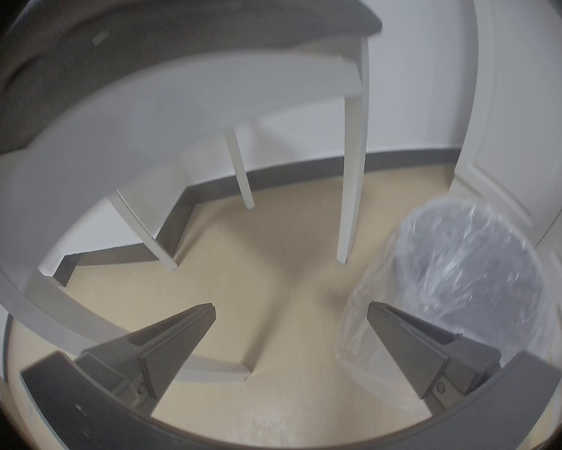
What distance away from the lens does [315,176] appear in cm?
67.1

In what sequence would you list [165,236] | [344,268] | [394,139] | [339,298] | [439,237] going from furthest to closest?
[394,139]
[165,236]
[344,268]
[339,298]
[439,237]

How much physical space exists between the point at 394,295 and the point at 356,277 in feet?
0.833

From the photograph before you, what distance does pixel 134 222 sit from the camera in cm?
35.3

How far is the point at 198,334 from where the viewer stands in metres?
0.077

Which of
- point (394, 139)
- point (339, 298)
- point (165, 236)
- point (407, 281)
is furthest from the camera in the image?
point (394, 139)

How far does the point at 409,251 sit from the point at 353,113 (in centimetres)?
17.4

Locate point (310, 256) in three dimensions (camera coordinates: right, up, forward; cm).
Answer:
(7.5, -8.1, 43.1)

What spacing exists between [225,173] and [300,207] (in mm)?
319

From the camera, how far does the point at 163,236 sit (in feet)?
1.570

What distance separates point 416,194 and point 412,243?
0.559 m

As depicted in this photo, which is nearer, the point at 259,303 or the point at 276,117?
the point at 259,303

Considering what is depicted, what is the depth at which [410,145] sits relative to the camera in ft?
1.917

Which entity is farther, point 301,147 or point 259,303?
point 301,147

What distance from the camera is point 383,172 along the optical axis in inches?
25.71

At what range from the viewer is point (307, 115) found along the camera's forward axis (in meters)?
0.512

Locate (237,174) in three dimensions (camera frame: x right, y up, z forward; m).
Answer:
(-0.138, 0.161, 0.523)

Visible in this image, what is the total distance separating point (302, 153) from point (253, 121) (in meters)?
0.208

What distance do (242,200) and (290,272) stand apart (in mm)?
382

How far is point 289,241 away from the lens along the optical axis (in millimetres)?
479

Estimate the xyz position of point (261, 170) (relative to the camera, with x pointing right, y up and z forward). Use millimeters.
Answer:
(-77, 210, 638)

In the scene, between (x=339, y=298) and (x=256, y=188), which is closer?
(x=339, y=298)

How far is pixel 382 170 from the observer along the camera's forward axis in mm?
664
